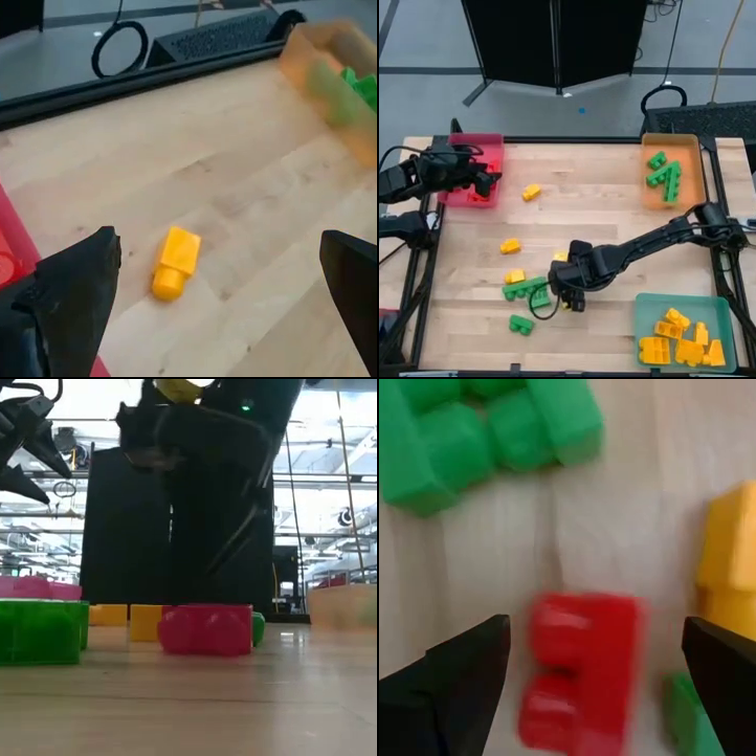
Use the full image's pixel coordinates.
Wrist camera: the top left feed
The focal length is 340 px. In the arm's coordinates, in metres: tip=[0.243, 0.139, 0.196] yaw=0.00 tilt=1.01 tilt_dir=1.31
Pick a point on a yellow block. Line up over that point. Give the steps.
Yellow block: pixel (174, 263)
Spot straight below the gripper: (103, 355)
Error right in the image ≈ 0.045 m
Error up in the image ≈ 0.070 m
Image right, in the arm's axes = (cos(yaw), sin(yaw)) = (cos(0.00), sin(0.00)) = (1.000, 0.000)
Image up, in the arm's axes = (-sin(yaw), cos(yaw)) = (0.000, 1.000)
Move = error right × image right + error up × image up = 0.045 × (1.000, 0.000) + 0.070 × (0.000, 1.000) = (0.045, 0.070) m
New position = tip + move = (0.243, 0.139) + (0.045, 0.070) = (0.288, 0.209) m
Distance to move = √(0.045² + 0.070²) = 0.083 m
Lined up already (within 0.02 m)? 0.083 ≥ 0.02, so no
